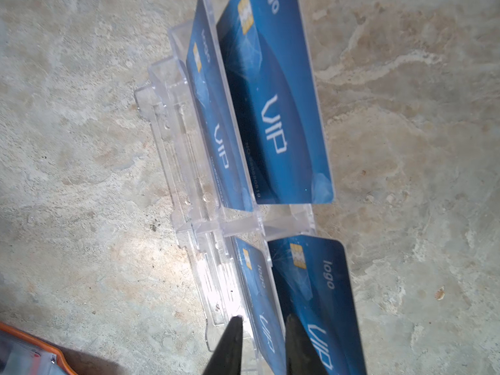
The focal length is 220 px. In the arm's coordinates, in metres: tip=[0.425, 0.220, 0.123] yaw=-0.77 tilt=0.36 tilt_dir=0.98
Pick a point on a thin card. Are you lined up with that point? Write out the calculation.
Thin card: at (311, 274)
Going straight down, the gripper lands at: (266, 249)
Offset right in the image ≈ 0.024 m
Offset up in the image ≈ 0.019 m (as if seen from straight overhead; perspective puts the point's pixel below the landing spot)
Image right, in the arm's axes = (cos(yaw), sin(yaw)) = (cos(-0.77), sin(-0.77)) = (0.718, -0.696)
Image up, in the arm's axes = (-sin(yaw), cos(yaw)) = (0.696, 0.718)
Move = offset right × image right + offset up × image up = 0.024 × (0.718, -0.696) + 0.019 × (0.696, 0.718) = (0.030, -0.003) m
Goal = tip + move = (0.425, 0.220) + (0.030, -0.003) = (0.455, 0.217) m
Length of the move = √(0.030² + (-0.003)²) = 0.030 m
Lined up (within 0.02 m)? 0.030 ≥ 0.02, so no
